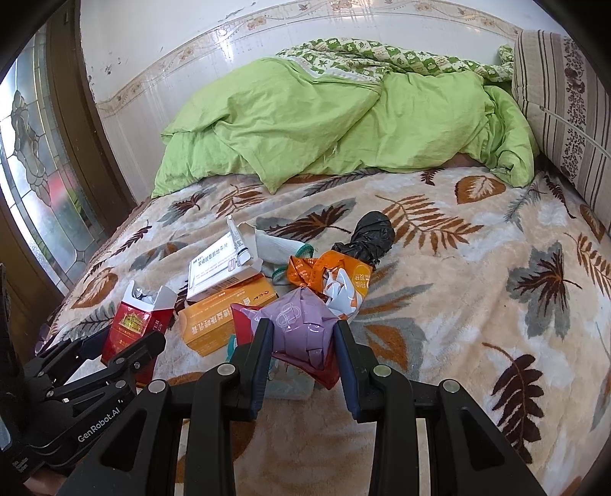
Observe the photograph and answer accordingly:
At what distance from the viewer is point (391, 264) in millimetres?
244

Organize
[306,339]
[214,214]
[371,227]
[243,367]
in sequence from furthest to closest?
[214,214], [371,227], [306,339], [243,367]

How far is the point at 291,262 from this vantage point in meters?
0.214

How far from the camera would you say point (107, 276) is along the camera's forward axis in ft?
1.144

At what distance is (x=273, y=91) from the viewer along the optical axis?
0.412 metres

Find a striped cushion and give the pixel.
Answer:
[565, 107]

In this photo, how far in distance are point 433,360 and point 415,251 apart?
13.6 cm

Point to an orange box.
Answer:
(225, 309)

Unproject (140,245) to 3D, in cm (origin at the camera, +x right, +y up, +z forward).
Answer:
(-36.2, 4.0, 43.7)

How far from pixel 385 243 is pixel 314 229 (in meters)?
0.116

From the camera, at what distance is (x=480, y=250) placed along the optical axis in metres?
0.223

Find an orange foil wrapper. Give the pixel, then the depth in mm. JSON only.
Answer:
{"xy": [332, 275], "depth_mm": 185}

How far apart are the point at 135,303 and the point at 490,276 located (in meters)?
0.338

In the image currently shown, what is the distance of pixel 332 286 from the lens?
0.583 ft

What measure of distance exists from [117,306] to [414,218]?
463 millimetres

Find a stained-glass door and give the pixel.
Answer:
(38, 160)

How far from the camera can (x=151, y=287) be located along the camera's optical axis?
29.3 cm

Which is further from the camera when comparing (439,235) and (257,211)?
(257,211)

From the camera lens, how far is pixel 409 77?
413 mm

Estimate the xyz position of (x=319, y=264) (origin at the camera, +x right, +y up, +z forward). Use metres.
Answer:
(0.015, -0.001, 0.193)

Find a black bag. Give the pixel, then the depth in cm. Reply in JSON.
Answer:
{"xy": [372, 233], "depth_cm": 24.2}

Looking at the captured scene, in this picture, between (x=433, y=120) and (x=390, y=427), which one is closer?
(x=390, y=427)
